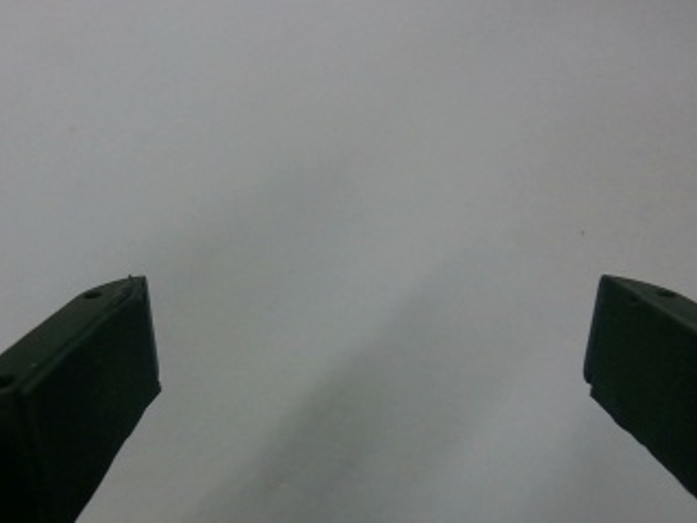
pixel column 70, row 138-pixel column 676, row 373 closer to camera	pixel column 676, row 373
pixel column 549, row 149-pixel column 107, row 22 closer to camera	pixel column 549, row 149
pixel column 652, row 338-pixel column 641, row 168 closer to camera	pixel column 652, row 338
